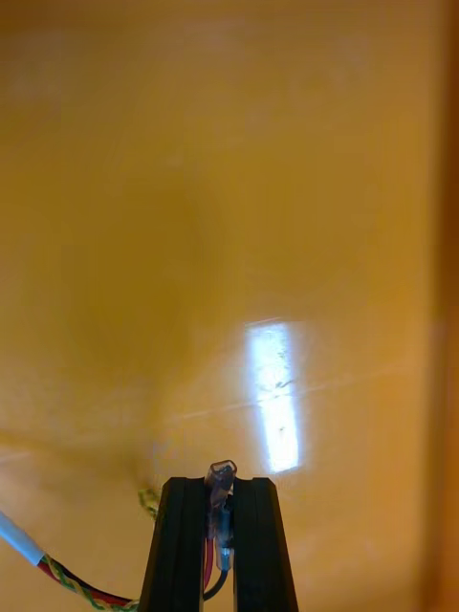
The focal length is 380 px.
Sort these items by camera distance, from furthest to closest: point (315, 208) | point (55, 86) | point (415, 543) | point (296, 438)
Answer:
point (415, 543)
point (296, 438)
point (315, 208)
point (55, 86)

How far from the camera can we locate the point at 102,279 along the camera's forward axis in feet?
0.394

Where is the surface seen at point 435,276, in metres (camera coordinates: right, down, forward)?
(0.080, -0.011, 0.140)

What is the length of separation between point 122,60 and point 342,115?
0.222 feet

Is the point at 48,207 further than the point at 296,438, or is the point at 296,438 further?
the point at 296,438

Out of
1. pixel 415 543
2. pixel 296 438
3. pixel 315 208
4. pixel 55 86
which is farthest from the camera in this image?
pixel 415 543

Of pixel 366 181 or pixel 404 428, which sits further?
pixel 404 428

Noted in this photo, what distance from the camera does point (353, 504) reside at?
16.7 cm

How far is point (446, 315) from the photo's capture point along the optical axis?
0.478ft

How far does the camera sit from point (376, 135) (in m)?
0.121

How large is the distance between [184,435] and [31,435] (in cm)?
5.4

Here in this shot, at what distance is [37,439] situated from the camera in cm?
13.2

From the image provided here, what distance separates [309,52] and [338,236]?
0.186 feet

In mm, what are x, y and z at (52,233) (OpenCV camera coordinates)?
(-51, -22, 114)

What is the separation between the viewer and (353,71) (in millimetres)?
115

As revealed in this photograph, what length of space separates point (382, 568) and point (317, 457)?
0.081 metres

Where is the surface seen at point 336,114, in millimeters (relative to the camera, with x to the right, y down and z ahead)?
(36, -60, 117)

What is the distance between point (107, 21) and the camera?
10.0 centimetres

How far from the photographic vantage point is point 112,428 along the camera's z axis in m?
0.136

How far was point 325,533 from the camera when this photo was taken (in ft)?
0.557

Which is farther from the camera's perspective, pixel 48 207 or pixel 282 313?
pixel 282 313

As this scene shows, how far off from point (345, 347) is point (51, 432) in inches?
4.39
